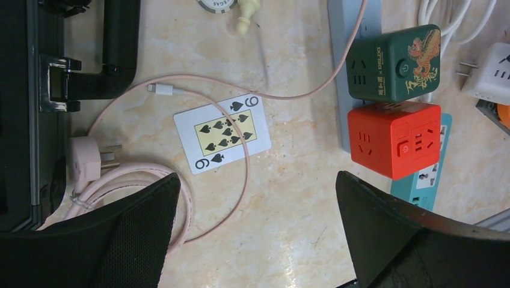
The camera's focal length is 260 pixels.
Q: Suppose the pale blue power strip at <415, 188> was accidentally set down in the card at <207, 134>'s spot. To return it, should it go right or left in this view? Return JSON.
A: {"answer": "right"}
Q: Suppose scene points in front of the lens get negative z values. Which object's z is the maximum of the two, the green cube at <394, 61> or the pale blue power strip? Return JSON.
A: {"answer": "the green cube"}
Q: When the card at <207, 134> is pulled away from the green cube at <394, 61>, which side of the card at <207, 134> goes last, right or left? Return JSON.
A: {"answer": "right"}
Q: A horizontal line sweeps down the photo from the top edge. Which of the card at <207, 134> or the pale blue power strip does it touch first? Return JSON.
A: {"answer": "the card"}
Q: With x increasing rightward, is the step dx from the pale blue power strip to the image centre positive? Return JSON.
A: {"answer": "no"}
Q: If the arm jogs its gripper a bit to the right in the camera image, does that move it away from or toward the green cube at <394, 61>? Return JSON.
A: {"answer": "toward"}
